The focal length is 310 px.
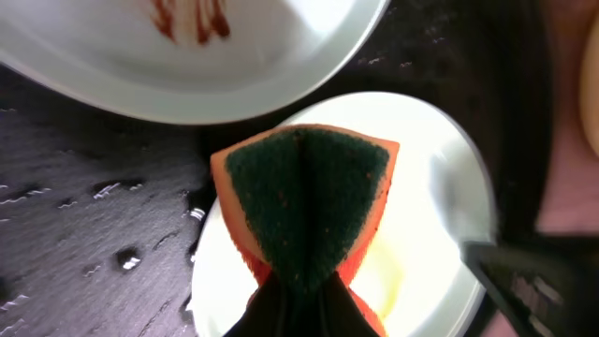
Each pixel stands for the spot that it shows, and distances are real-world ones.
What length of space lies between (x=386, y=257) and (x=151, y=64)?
0.177 metres

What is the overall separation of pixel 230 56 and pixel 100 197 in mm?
91

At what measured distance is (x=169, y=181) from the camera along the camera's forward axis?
15.0 centimetres

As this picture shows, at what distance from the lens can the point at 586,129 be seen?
0.873 feet

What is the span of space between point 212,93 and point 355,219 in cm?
10.3

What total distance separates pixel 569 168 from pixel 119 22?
1.147 ft

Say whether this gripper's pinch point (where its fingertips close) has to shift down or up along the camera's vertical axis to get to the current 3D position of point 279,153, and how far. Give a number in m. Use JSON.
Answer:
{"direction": "up", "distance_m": 0.038}

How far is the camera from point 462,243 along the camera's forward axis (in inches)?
8.76

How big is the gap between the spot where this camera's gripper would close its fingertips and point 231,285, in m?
0.079

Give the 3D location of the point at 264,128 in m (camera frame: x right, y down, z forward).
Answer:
(-0.020, -0.022, 0.163)

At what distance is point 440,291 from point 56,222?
24.2 centimetres

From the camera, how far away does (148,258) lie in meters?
0.151

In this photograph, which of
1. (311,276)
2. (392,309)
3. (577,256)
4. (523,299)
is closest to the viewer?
(311,276)

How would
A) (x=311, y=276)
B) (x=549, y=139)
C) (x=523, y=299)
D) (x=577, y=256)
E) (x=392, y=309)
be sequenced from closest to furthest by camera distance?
(x=311, y=276) < (x=577, y=256) < (x=523, y=299) < (x=392, y=309) < (x=549, y=139)

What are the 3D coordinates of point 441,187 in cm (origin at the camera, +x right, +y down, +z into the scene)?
(9.7, 1.3, 21.1)

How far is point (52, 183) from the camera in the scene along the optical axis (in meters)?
0.132

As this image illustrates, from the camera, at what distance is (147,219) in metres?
0.148

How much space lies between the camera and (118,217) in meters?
0.143

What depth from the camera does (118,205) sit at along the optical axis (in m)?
0.143

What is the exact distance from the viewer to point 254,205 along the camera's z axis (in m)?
0.078

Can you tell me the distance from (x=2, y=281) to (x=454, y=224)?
0.256m

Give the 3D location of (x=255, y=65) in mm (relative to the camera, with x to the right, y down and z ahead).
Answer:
(-24, -53, 155)

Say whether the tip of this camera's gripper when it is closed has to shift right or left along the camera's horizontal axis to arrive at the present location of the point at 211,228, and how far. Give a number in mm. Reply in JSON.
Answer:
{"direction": "left", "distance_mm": 44}

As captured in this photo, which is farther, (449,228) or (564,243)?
(449,228)

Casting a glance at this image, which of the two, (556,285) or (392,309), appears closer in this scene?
(556,285)

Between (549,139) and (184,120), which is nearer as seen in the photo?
(184,120)

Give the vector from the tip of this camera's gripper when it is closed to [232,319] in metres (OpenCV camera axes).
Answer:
(-0.037, 0.047, 0.068)
